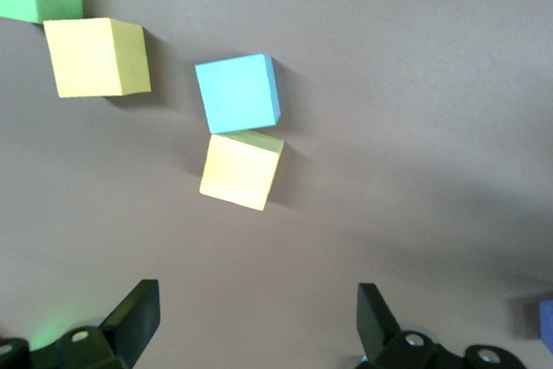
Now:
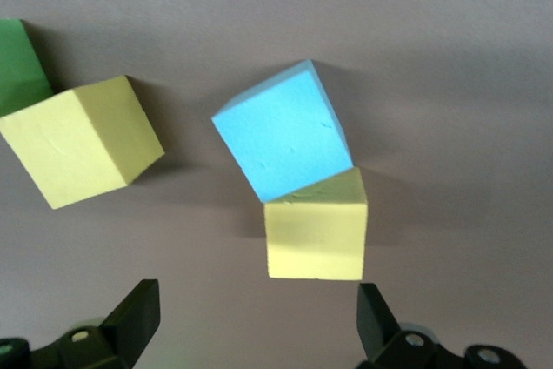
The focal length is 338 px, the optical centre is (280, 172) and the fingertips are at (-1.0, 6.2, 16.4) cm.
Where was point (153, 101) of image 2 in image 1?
[155, 51]
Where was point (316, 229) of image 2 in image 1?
[241, 164]
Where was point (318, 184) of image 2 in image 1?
[252, 138]
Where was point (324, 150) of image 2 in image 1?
[260, 109]
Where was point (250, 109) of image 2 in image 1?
[223, 67]
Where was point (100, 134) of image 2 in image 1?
[116, 54]
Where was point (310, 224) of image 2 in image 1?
[238, 159]
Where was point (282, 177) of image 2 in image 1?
[228, 119]
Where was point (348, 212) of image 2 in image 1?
[265, 157]
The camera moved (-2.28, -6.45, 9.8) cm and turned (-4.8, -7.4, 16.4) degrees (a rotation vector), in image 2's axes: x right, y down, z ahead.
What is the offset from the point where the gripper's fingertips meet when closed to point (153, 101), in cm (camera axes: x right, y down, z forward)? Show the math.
Match in image 1: (155, 51)
Lens distortion: small
Corrected for the turn = (155, 51) rotated by (4.8, 7.4, -16.4) degrees = (167, 59)
Shift in y = 59 − 101 = -42 px
Pixels from centre = 59 − 172 = -113 px
Depth = (focal length × move down − pixels from centre × move ahead) / shift = (338 × (-6.45) − (-113) × 9.8) / (-42) = (-2180.1 − (-1107.4)) / (-42) = -1072.7 / (-42) = 25.5 cm
Right of the camera = (x − centre x) × depth / focal length = (153 − 280) × 25.5 / 338 = -9.6 cm
Down from the camera = (y − centre y) × depth / focal length = (101 − 172) × 25.5 / 338 = -5.4 cm
Offset = (right, down, depth) − fingertips = (-9.6, -5.4, 25.5) − (-1.0, 6.2, 16.4) = (-8.6, -11.6, 9.1) cm
Would the fingertips close on that exact spot? no
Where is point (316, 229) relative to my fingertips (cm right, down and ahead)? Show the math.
Match in image 1: (241, 164)
Lens distortion: small
Corrected for the turn = (241, 164) rotated by (4.8, 7.4, -16.4) degrees = (279, 141)
Shift in y = 141 − 229 = -88 px
Pixels from centre = 141 − 172 = -31 px
Depth = (focal length × move down − pixels from centre × move ahead) / shift = (338 × (-6.45) − (-31) × 9.8) / (-88) = (-2180.1 − (-303.8)) / (-88) = -1876.3 / (-88) = 21.3 cm
Right of the camera = (x − centre x) × depth / focal length = (316 − 280) × 21.3 / 338 = 2.3 cm
Down from the camera = (y − centre y) × depth / focal length = (229 − 172) × 21.3 / 338 = 3.6 cm
Offset = (right, down, depth) − fingertips = (2.3, 3.6, 21.3) − (-1.0, 6.2, 16.4) = (3.3, -2.6, 4.9) cm
Would the fingertips close on that exact spot? no
